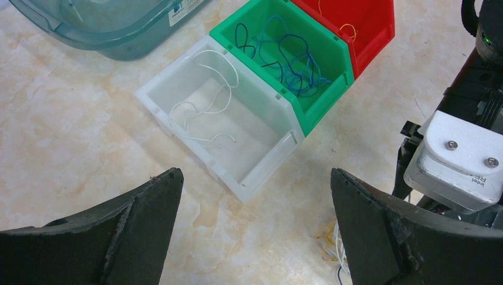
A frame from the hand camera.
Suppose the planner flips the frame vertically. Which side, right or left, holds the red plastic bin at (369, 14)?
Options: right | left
right
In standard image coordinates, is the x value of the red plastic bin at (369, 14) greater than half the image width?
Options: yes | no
yes
